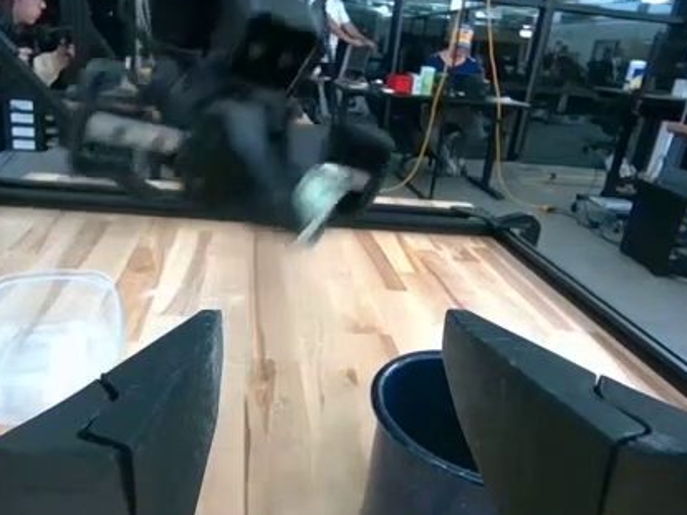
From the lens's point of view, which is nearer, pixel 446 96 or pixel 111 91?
pixel 111 91

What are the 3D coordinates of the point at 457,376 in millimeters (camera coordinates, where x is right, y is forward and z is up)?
(21, 102, -22)

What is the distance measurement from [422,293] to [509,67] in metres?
4.19

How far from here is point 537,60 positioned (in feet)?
14.18

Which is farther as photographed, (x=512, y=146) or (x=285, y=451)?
(x=512, y=146)

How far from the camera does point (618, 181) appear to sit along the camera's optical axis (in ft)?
13.28

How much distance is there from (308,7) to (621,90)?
4.75m

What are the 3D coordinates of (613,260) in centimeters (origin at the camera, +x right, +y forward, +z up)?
(160.8, 337.0, -1.7)

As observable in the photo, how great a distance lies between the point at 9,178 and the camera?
0.71 m

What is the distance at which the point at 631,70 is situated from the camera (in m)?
4.34

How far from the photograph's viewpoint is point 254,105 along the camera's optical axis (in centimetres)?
25.8

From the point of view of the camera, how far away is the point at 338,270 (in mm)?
615

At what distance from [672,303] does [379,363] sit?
2933mm

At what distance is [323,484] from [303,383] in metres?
0.10

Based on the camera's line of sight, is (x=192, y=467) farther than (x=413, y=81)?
No

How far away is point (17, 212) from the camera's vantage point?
64.5 centimetres

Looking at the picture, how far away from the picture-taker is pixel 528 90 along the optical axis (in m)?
4.37

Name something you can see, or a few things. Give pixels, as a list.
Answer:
- packet [323, 196]
